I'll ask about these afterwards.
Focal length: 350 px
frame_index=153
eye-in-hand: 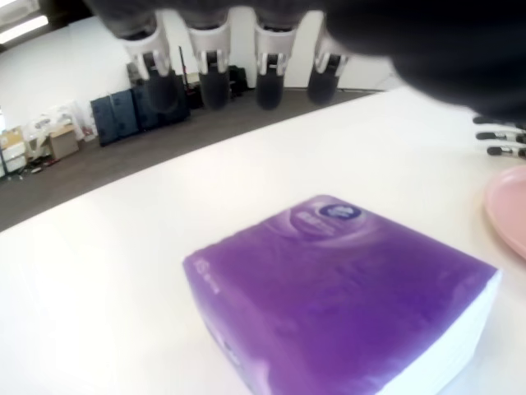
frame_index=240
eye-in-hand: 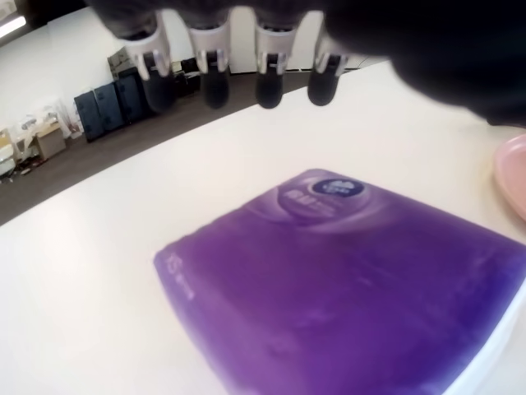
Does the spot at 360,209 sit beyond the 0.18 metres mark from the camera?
No

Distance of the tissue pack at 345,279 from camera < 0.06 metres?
No

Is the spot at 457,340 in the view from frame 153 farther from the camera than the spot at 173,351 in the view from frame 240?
No

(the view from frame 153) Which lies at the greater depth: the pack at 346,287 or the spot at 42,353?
The spot at 42,353

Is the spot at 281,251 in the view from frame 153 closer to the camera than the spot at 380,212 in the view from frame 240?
No

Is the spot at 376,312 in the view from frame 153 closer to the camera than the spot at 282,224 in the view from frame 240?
Yes

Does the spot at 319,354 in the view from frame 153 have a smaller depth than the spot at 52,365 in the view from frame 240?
Yes

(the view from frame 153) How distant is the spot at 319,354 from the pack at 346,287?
~0.032 metres

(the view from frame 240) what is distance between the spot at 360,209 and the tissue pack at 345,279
~0.038 metres

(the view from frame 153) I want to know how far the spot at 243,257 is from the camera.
~0.157 metres

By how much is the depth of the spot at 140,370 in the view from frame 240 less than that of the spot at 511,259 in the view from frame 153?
0.029 metres

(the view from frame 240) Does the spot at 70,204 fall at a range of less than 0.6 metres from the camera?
Yes

